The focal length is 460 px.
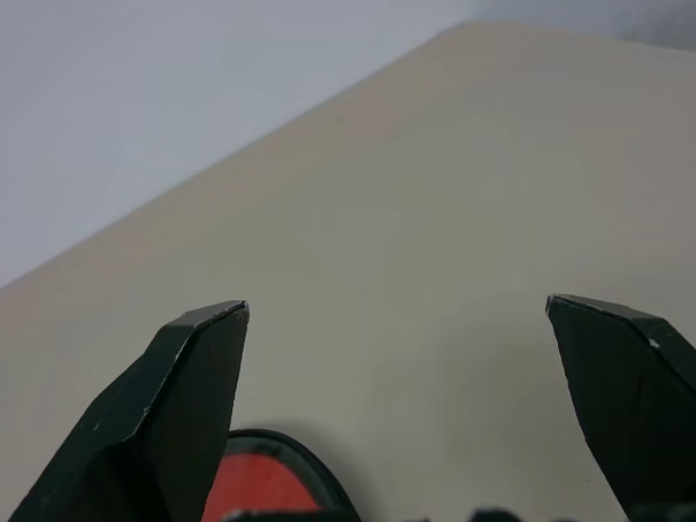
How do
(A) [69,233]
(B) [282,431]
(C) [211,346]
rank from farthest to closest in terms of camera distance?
(A) [69,233]
(B) [282,431]
(C) [211,346]

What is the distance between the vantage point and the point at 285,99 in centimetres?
61.2

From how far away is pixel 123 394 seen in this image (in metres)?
0.062

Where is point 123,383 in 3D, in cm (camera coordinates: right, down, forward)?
(-3.2, 1.8, 6.4)

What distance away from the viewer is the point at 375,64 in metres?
0.622

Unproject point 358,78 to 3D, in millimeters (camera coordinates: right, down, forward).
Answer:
(14, -251, 625)

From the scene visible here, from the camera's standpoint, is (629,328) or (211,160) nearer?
(629,328)

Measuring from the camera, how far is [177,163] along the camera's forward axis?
0.616 meters

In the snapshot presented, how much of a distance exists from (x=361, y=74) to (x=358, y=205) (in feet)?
1.034

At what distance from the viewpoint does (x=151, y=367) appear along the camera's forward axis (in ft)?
0.218

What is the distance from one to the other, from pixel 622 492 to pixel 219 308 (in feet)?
0.264

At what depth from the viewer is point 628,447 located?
7.5 cm

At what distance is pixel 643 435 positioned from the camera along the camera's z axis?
0.233 feet

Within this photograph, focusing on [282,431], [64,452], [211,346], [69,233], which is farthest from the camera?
[69,233]

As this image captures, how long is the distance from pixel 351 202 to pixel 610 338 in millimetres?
326

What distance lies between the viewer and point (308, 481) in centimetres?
19.9

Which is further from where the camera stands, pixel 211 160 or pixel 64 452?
pixel 211 160

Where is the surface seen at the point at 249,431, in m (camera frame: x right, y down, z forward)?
(-0.052, 0.090, 0.235)

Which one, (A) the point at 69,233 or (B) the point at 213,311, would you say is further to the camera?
(A) the point at 69,233

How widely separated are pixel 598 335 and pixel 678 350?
0.048ft

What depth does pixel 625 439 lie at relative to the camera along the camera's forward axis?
2.96 inches

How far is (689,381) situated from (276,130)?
0.616 meters

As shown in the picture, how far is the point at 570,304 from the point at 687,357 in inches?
1.07
